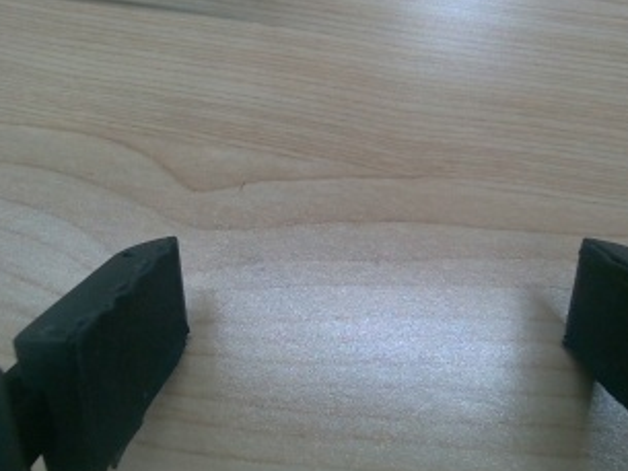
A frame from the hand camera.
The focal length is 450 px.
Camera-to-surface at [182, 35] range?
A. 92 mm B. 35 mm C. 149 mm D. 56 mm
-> C
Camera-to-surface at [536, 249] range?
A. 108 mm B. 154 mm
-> A
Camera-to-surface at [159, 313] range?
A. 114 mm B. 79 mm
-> B
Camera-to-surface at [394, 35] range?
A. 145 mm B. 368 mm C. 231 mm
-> A
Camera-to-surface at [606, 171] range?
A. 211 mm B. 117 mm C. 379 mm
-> B
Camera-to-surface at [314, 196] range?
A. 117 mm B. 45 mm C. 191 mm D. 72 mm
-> A
